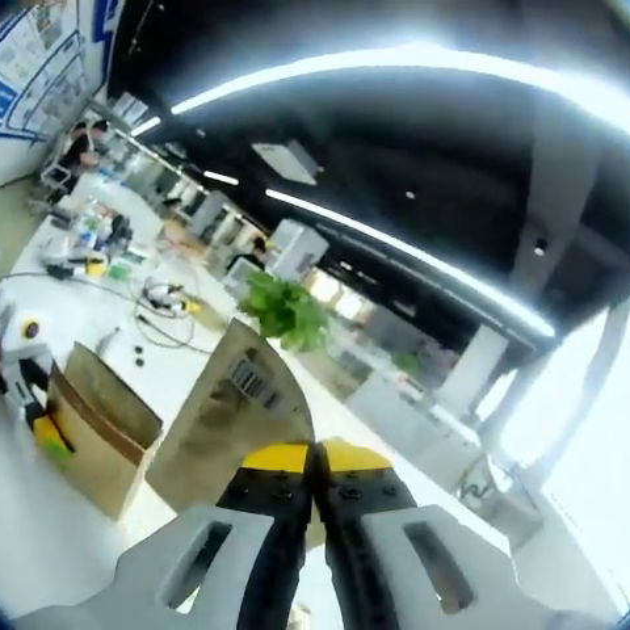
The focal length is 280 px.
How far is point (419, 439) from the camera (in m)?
1.02
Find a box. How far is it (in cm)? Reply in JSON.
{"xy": [110, 427], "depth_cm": 16.7}
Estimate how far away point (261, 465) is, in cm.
8.9
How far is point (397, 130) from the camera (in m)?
2.17
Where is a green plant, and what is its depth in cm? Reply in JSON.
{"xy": [288, 314], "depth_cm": 92.0}
